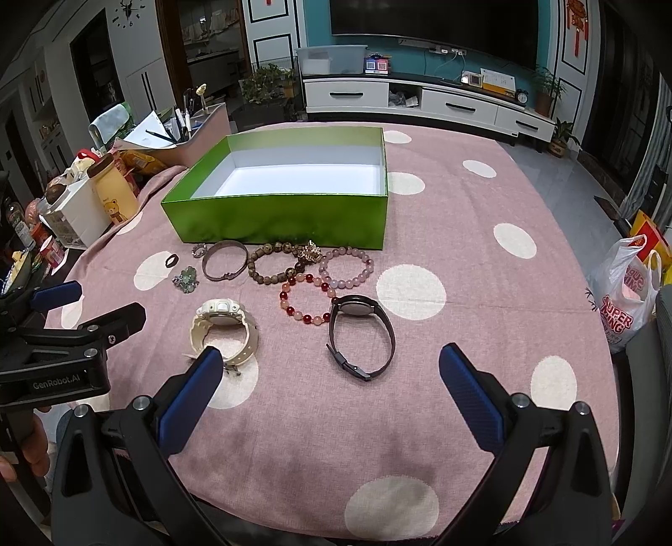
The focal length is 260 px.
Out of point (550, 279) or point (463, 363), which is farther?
point (550, 279)

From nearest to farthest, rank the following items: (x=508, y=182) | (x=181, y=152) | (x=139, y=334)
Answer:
(x=139, y=334)
(x=508, y=182)
(x=181, y=152)

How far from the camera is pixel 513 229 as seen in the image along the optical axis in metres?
0.304

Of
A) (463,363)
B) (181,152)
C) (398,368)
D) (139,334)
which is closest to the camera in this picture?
(463,363)

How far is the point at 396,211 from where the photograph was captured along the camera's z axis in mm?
333

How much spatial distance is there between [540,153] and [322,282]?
7.965ft

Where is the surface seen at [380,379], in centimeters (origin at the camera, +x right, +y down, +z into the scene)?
(3.9, 8.9, 20.0)

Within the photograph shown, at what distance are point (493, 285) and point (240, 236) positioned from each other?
0.301m

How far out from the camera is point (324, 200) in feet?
0.799

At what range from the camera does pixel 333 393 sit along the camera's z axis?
19.5cm

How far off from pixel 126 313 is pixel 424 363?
227 millimetres

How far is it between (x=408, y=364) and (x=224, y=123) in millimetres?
651

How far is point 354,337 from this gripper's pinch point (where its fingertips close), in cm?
10.1

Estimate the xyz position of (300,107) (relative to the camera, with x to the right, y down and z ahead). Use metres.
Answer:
(-0.255, -1.328, 1.760)

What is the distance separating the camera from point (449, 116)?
149.7cm

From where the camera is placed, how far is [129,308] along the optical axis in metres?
0.120

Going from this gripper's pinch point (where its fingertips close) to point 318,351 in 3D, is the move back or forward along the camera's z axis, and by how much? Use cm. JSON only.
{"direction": "forward", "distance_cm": 9.0}

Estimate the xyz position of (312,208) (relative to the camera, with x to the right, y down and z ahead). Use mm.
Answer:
(-20, -64, 253)

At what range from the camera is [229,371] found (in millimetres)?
208

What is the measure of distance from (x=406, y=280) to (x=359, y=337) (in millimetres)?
81

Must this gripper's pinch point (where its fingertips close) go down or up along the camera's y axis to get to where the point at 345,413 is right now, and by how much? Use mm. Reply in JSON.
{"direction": "down", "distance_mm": 75}

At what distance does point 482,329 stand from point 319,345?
0.158 metres

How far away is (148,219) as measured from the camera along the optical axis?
372mm

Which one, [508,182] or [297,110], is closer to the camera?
[508,182]

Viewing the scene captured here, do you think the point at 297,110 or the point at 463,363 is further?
the point at 297,110

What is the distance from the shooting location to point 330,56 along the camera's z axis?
51.47 inches

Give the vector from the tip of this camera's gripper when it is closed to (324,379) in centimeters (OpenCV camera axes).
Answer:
(-0.8, 5.2, 7.4)
